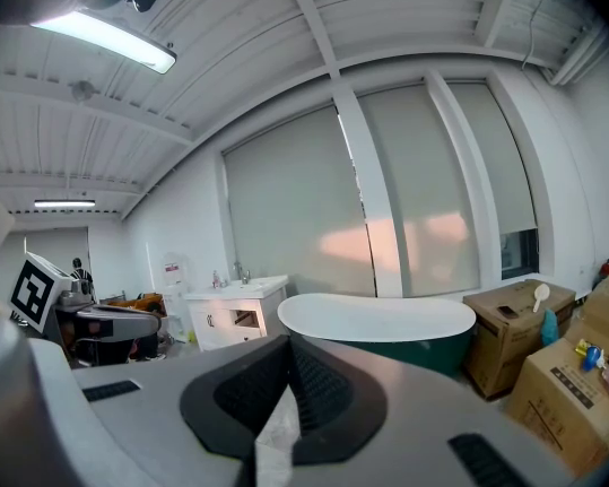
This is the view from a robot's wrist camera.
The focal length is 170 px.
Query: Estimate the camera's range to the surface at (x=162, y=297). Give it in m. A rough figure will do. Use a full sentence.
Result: The camera is separated from the surface at (x=162, y=297) by 2.2 m.
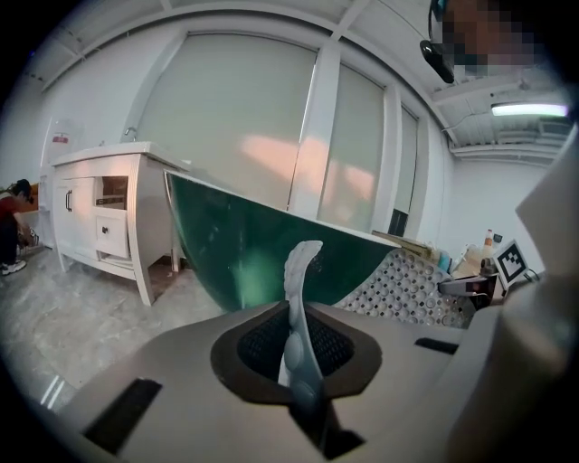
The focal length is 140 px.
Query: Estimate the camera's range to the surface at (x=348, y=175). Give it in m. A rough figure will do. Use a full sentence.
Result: The camera is separated from the surface at (x=348, y=175) by 1.3 m.
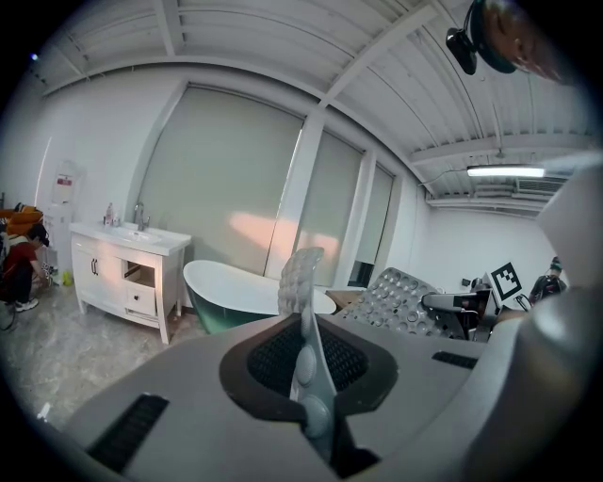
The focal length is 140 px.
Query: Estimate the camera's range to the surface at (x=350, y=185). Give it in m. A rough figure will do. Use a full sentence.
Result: The camera is separated from the surface at (x=350, y=185) by 1.9 m.
